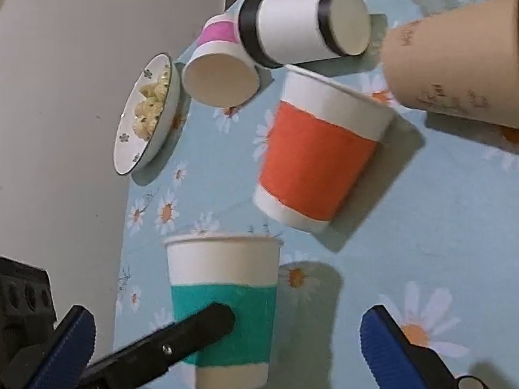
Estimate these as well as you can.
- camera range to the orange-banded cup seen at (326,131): 194 mm
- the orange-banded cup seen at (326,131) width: 60 mm
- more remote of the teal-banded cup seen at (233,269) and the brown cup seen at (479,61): the teal-banded cup
